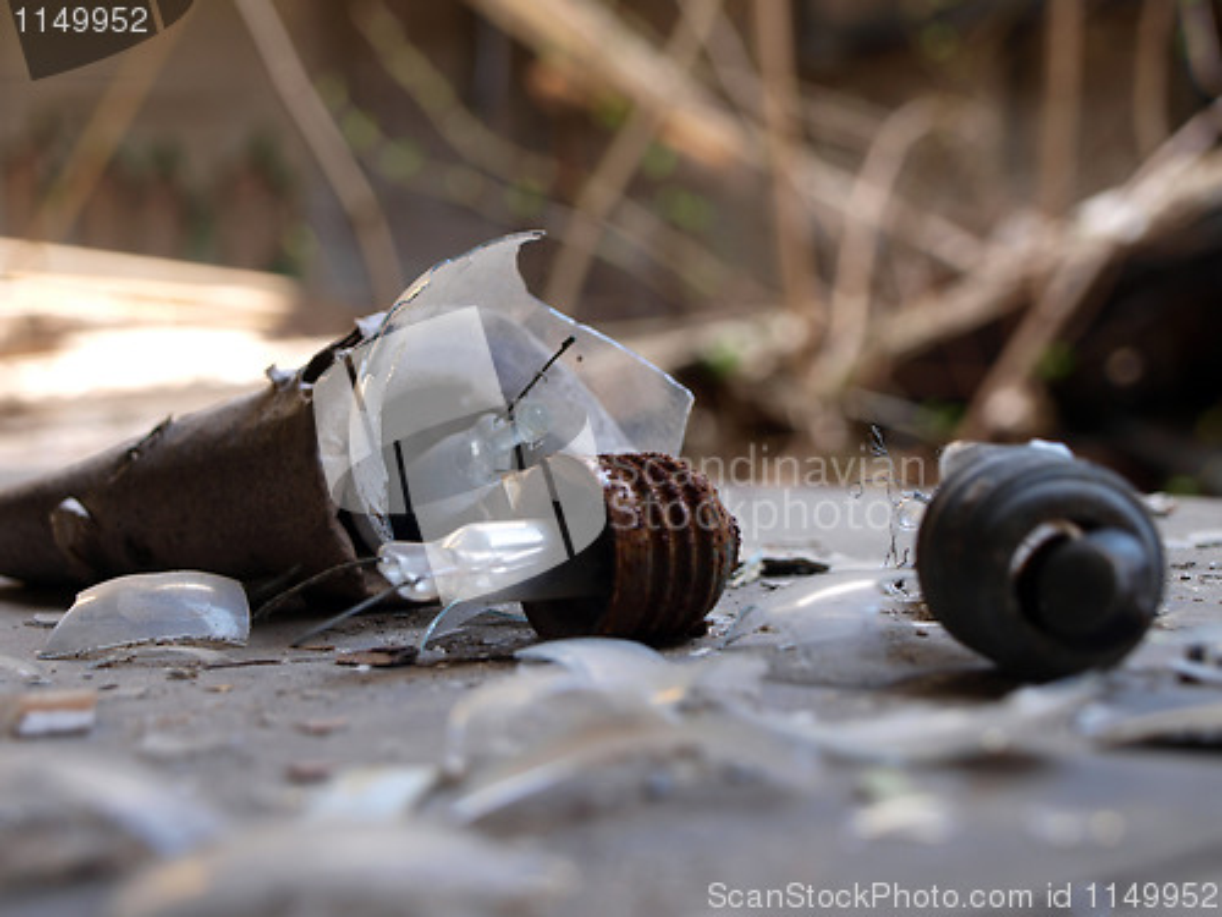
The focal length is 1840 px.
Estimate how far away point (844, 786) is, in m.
0.202
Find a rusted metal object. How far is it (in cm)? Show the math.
Location: (1039, 561)
Edges: (934, 497), (1147, 627)
Size in the image = √((1147 - 934)² + (627 - 497)²) = 250 px
True size ≈ 3.1 cm
Depth = focal length · true size / size in the image = 1840 · 3.1 / 250 = 22.8 cm
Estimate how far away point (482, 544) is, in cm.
27.6
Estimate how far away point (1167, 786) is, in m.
0.201
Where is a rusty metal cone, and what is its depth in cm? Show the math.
Location: (651, 556)
Edges: (602, 634), (697, 473)
Size in the image = √((697 - 602)² + (634 - 473)²) = 187 px
True size ≈ 2.8 cm
Depth = focal length · true size / size in the image = 1840 · 2.8 / 187 = 27.6 cm
